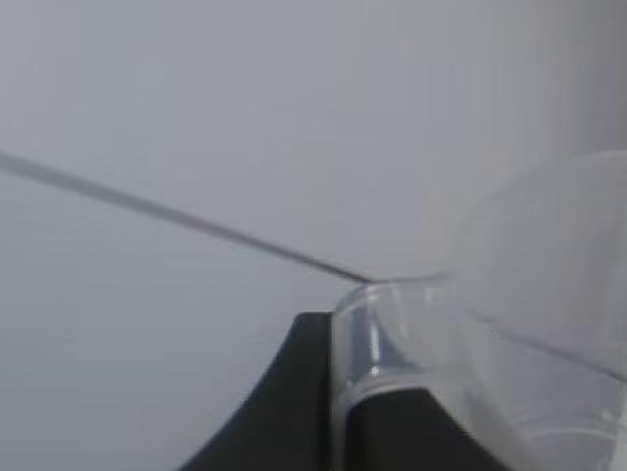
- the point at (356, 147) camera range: 19.1 in.
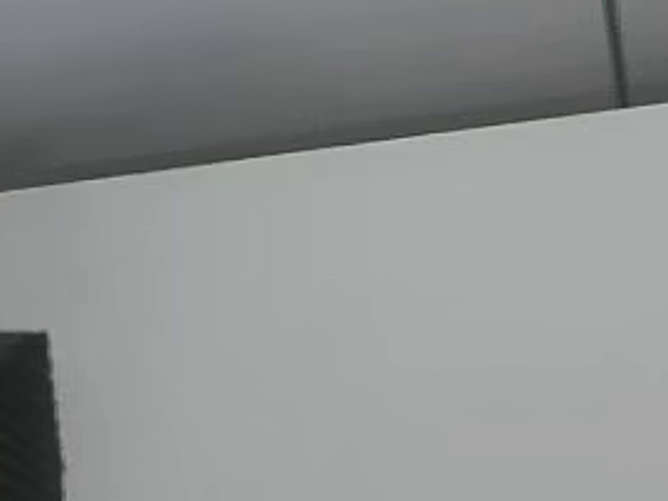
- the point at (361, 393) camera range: 17.7 in.
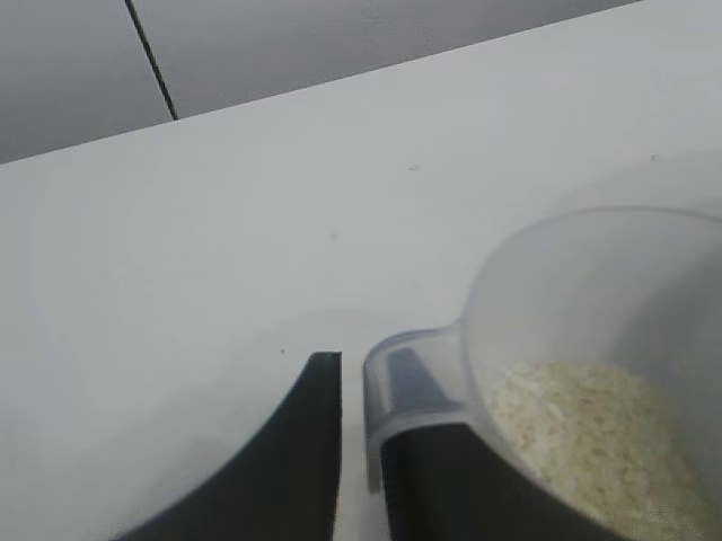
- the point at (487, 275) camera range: 8.6 in.
